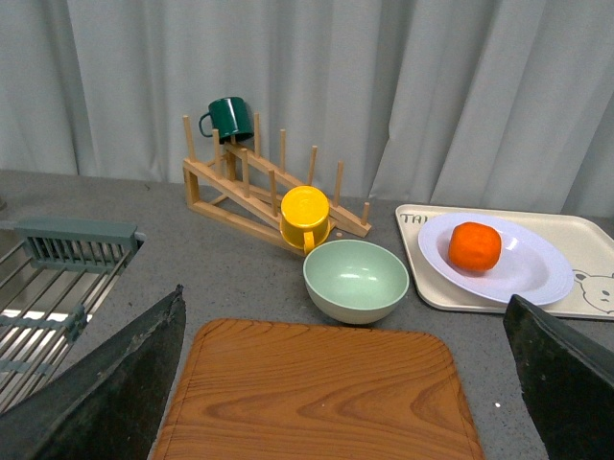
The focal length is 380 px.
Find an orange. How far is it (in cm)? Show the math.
Position in the image: (474, 249)
Endpoints: (469, 269), (481, 223)
Span in the image = sqrt((481 - 469)^2 + (269 - 223)^2) = 48 px
Actual span ≈ 7.2 cm
Depth = focal length * actual span / span in the image = 380 * 7.2 / 48 = 57.0 cm
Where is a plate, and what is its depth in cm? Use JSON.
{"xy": [531, 268], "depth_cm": 61.1}
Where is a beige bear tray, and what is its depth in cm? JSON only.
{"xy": [587, 246], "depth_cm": 69.0}
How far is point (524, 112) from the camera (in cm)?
67.3
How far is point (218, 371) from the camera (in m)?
0.407
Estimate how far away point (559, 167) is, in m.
0.727
